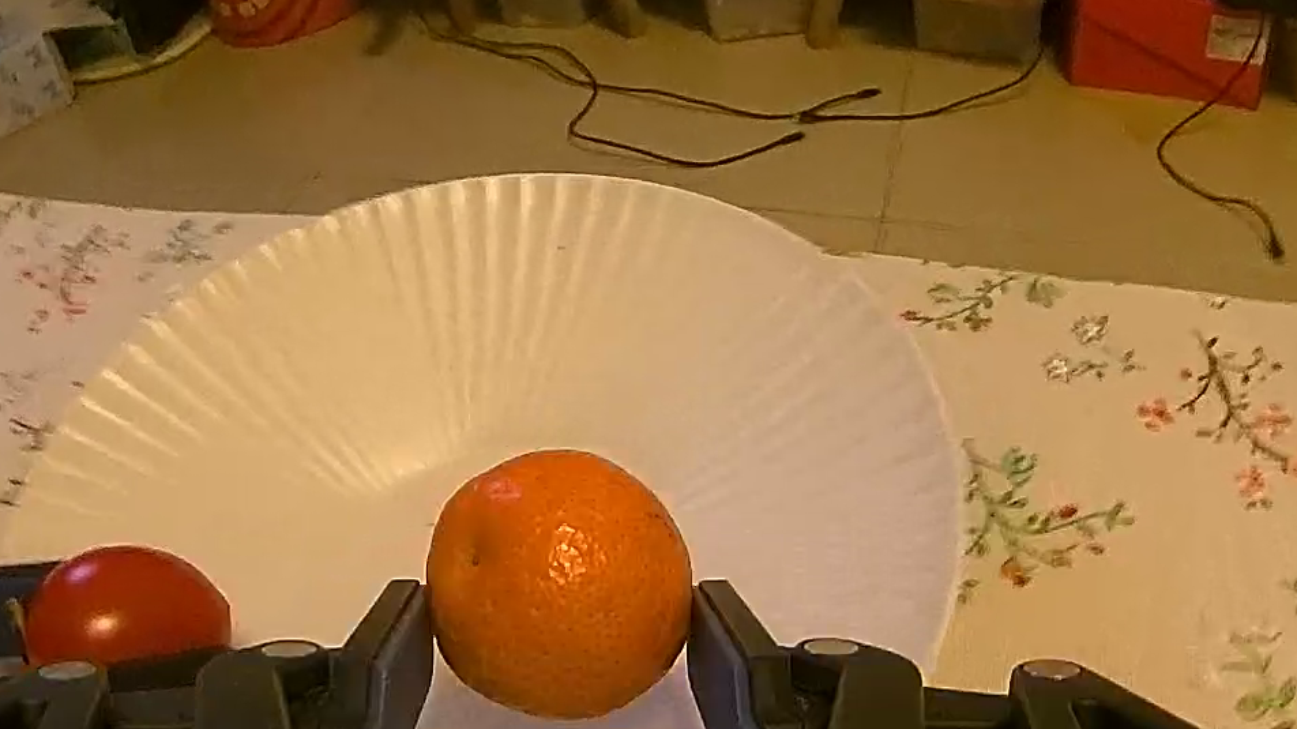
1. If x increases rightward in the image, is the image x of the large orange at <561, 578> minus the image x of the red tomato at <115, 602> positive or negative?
positive
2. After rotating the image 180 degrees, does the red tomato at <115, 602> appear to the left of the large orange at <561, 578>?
no
